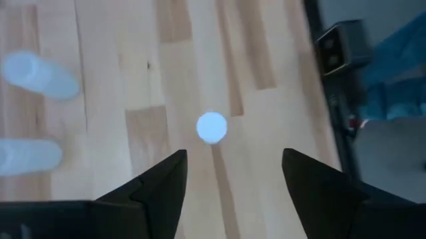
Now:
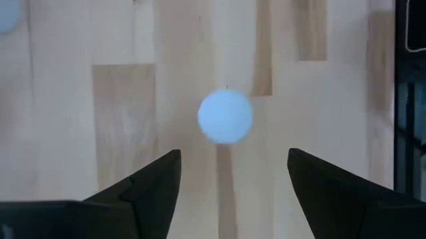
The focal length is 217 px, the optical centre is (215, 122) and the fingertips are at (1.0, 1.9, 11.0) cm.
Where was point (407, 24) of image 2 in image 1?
[320, 59]
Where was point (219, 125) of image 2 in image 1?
[209, 132]
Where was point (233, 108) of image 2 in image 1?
[216, 121]
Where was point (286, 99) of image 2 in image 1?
[254, 116]
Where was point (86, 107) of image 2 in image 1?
[122, 140]
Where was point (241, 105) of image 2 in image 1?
[222, 120]
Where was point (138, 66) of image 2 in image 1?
[154, 107]
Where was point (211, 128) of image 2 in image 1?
[205, 134]
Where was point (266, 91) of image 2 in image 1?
[240, 112]
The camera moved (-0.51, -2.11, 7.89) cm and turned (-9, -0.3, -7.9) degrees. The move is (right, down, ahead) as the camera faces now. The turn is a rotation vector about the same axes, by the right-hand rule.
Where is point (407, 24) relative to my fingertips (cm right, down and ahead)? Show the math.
In image 1: (320, 59)
Lens distortion: small
Corrected for the turn = (320, 59) rotated by (9, 0.3, 7.9) degrees = (338, 36)
Shift in x = 338 - 407 = -69 px
Pixels from centre = 338 - 215 = 123 px
Depth = (focal length × move right - pixels from centre × move ahead) / shift = (217 × (-0.51) - 123 × 7.89) / (-69) = (-110.67 - 970.47) / (-69) = -1081.14 / (-69) = 15.7 cm
Right of the camera ≈ 14.1 cm
Down from the camera ≈ -7.2 cm
From the fingertips = (right, down, depth) - fingertips = (14.1, -7.2, 15.7) - (1.0, 1.9, 11.0) = (13.1, -9.1, 4.7) cm
Between the fingers? no
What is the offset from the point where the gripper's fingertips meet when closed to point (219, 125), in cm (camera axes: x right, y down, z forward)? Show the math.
In image 1: (209, 132)
Lens distortion: small
Corrected for the turn = (209, 132) rotated by (9, 0.3, 7.9) degrees = (211, 97)
Shift in y = 97 - 125 = -28 px
Pixels from centre = 97 - 122 = -25 px
Depth = (focal length × move down - pixels from centre × move ahead) / shift = (217 × (-2.11) - (-25) × 7.89) / (-28) = (-457.87 - (-197.25)) / (-28) = -260.62 / (-28) = 9.3 cm
Right of the camera = (x - centre x) × depth / focal length = (219 - 215) × 9.3 / 217 = 0.2 cm
Down from the camera = (y - centre y) × depth / focal length = (125 - 122) × 9.3 / 217 = 0.1 cm
From the fingertips = (right, down, depth) - fingertips = (0.2, 0.1, 9.3) - (1.0, 1.9, 11.0) = (-0.8, -1.8, -1.7) cm
Between the fingers? no
